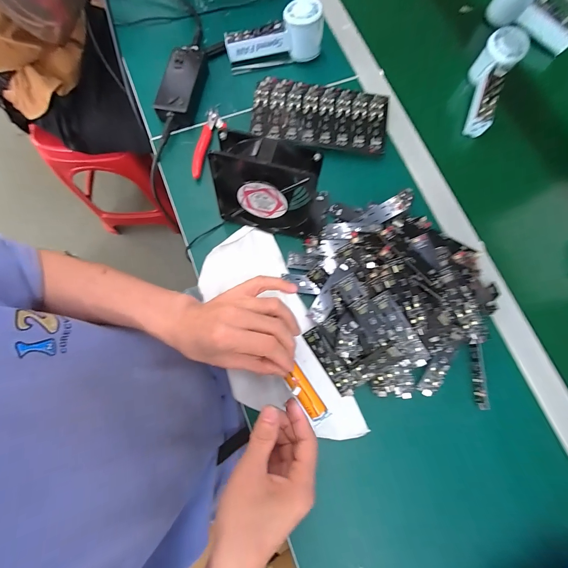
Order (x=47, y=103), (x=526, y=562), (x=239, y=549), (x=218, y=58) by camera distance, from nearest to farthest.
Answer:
1. (x=239, y=549)
2. (x=526, y=562)
3. (x=218, y=58)
4. (x=47, y=103)

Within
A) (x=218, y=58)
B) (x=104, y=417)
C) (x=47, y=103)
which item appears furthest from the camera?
(x=47, y=103)

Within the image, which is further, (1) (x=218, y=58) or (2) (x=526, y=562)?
(1) (x=218, y=58)

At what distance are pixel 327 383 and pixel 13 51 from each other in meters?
0.845

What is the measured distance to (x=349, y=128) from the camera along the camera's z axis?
430 mm

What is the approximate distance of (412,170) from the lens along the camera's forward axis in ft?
1.425

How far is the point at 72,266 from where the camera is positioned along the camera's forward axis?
326 mm

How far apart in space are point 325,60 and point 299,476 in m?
0.583

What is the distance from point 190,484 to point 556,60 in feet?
2.932

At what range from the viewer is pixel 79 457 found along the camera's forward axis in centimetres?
23.2

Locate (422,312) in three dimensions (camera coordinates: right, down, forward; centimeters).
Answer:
(16.3, 3.4, 33.9)

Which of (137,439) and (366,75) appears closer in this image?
(137,439)

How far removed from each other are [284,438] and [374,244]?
0.254 meters

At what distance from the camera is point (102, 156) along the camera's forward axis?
806 mm

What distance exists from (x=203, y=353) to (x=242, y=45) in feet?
1.549

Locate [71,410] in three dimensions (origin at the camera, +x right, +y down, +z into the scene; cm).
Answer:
(-18.2, 10.8, 24.7)

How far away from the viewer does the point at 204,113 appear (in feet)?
1.471

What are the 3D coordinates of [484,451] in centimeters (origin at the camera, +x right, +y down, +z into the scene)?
(25.6, 21.4, 37.0)

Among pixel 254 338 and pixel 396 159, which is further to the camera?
pixel 396 159

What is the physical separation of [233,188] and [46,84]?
22.50 inches

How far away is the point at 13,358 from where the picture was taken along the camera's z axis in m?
0.224

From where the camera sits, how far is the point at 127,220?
1.097 meters

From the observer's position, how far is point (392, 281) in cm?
33.6
